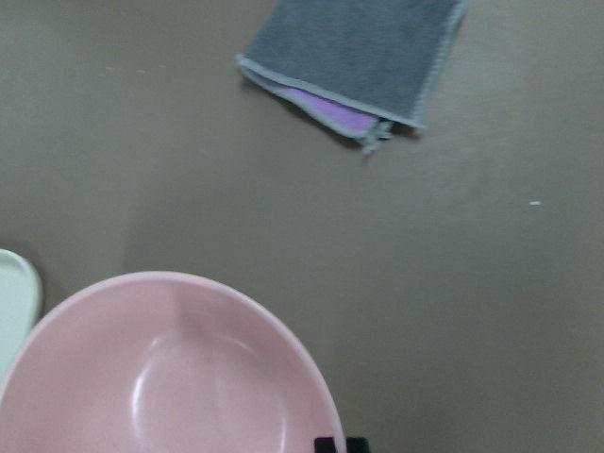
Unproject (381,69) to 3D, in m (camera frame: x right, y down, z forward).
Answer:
(0.053, -0.106, 0.296)

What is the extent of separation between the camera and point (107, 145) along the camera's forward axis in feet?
1.073

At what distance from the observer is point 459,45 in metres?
0.299

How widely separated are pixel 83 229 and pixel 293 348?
8.04 inches

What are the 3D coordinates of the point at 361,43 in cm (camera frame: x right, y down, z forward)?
(4.1, -12.6, 30.2)

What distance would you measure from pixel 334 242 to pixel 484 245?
0.092m

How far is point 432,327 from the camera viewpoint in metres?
0.262

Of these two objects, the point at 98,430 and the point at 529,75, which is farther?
the point at 529,75

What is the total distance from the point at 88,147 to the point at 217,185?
0.110 metres

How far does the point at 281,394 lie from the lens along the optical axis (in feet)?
0.695

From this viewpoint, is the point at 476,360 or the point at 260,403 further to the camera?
the point at 476,360

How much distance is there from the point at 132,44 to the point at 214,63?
0.073 metres

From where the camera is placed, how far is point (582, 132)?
10.73 inches

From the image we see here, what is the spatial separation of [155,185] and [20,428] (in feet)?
0.585

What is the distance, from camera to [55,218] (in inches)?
12.61

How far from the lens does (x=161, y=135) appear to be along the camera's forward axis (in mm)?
321

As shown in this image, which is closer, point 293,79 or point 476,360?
point 476,360

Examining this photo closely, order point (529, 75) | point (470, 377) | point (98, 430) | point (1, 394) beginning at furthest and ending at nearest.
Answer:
point (529, 75), point (470, 377), point (98, 430), point (1, 394)

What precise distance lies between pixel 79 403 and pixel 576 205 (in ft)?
0.950

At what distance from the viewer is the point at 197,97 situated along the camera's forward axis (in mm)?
323

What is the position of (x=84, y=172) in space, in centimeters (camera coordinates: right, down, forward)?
(-16.3, -3.9, 32.5)

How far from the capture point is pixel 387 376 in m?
0.260

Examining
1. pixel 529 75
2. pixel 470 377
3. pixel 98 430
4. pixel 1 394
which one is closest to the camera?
pixel 1 394
